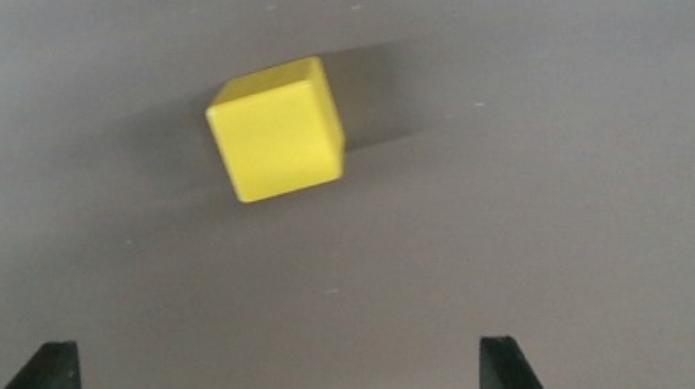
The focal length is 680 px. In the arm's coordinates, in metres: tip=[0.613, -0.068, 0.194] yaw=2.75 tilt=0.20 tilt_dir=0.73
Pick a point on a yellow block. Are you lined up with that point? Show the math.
Yellow block: pixel (272, 118)
Going straight down, the gripper lands at: (327, 137)
Offset right in the picture ≈ -0.024 m
Offset up in the picture ≈ 0.009 m
Picture right, in the arm's axes = (cos(yaw), sin(yaw)) = (cos(2.75), sin(2.75)) = (-0.924, 0.382)
Picture up, in the arm's axes = (-sin(yaw), cos(yaw)) = (-0.382, -0.924)
Move = offset right * picture right + offset up * picture up = -0.024 * (-0.924, 0.382) + 0.009 * (-0.382, -0.924) = (0.019, -0.017) m
New position = tip + move = (0.613, -0.068) + (0.019, -0.017) = (0.632, -0.085) m
Distance to move = sqrt(0.019^2 + (-0.017)^2) = 0.025 m
Lined up (within 0.02 m)? 0.025 >= 0.02, so no
